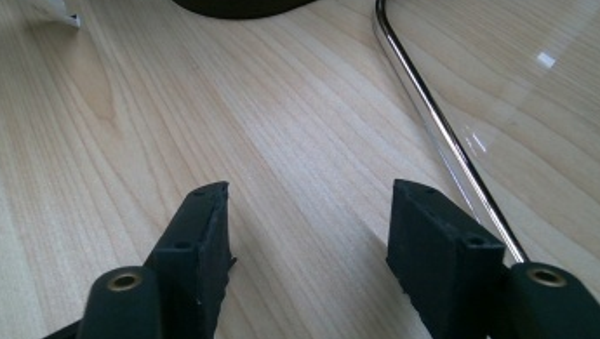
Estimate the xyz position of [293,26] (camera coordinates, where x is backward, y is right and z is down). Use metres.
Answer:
(-0.166, -0.003, -0.062)

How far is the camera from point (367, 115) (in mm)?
139

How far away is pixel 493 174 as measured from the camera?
0.126 meters

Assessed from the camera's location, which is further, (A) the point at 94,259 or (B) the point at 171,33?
(B) the point at 171,33

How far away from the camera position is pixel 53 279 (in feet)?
0.333

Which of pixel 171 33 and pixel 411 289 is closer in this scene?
pixel 411 289

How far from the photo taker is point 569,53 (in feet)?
0.525

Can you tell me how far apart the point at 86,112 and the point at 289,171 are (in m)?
0.080

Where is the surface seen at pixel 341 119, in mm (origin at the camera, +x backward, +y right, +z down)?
(-137, 15, -18)

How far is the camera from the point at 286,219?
4.51 inches

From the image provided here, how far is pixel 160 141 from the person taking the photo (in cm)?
12.9

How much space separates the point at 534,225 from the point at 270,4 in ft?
0.428

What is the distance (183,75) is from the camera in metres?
0.147

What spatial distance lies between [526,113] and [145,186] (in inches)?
5.33

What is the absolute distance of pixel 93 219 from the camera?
11.2cm

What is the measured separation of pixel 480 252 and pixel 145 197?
0.312ft
